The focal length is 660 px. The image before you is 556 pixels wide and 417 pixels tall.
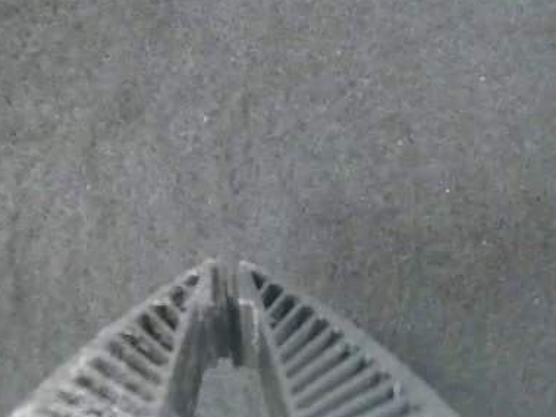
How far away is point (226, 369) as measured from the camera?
15.2 cm

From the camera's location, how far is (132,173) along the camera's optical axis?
16.4 centimetres

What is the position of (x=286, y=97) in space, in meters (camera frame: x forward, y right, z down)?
(0.164, 0.002, -0.027)

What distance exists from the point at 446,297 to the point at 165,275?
6.5 cm

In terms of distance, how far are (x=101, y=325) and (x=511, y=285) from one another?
9.4 cm

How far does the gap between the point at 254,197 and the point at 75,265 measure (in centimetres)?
4.6

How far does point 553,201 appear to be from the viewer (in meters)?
0.15

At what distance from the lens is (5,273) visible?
0.532 feet

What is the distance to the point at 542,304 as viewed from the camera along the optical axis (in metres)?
0.15

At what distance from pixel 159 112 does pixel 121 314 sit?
50mm

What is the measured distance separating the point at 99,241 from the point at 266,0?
74 millimetres

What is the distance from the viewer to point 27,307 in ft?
0.53

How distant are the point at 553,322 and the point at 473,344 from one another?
18mm

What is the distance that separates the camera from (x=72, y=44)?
172 mm

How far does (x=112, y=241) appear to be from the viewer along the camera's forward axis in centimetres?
16.1

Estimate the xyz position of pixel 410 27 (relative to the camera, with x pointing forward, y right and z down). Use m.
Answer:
(0.164, 0.033, -0.045)

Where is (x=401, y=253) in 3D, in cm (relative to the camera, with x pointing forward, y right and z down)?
(15.4, 2.8, 1.0)

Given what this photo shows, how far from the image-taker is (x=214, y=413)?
15.1cm
